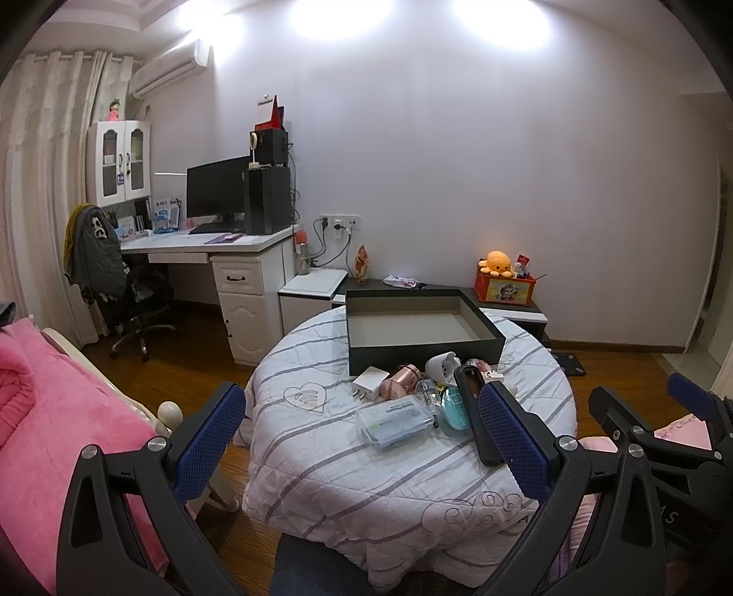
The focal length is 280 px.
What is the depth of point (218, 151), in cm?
160.2
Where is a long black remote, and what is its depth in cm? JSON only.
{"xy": [469, 379], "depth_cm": 36.0}
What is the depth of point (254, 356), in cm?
153.5
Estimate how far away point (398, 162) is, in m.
1.465
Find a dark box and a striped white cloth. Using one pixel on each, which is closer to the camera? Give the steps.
Dark box: pixel (393, 325), depth ~ 60.9 cm
Striped white cloth: pixel (421, 504), depth ~ 24.6 cm
Compare the depths: 24.6 < 60.9
Closer to the camera: striped white cloth
